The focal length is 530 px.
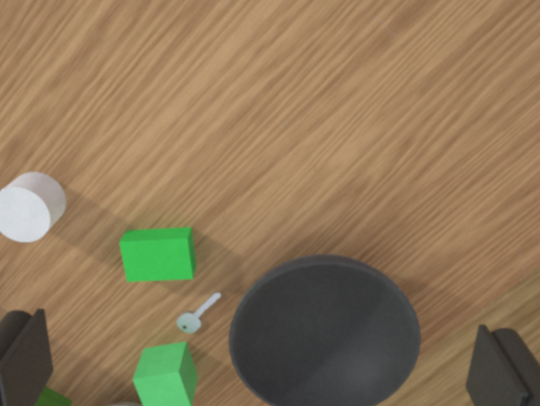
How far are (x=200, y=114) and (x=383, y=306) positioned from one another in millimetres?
224

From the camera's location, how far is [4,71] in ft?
1.326

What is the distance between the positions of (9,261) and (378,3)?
37.5cm

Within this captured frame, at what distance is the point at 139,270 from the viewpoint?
44.5 centimetres

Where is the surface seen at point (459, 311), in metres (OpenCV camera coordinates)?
(0.168, 0.096, 0.481)

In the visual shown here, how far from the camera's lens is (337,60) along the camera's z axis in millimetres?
398

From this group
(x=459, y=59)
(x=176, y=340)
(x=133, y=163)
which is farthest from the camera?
(x=176, y=340)

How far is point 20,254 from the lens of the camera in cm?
46.6

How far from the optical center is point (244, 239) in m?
0.457

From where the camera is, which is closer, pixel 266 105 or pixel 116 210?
pixel 266 105

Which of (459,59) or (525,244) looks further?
(525,244)

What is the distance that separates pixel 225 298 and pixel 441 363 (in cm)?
65.5

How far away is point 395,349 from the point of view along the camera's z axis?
46.3 cm

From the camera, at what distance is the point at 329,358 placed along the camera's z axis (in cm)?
49.2

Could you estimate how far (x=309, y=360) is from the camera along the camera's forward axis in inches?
19.37

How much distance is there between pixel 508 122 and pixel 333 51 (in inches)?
5.76

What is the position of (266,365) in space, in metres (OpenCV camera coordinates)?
(-0.004, 0.144, 0.477)
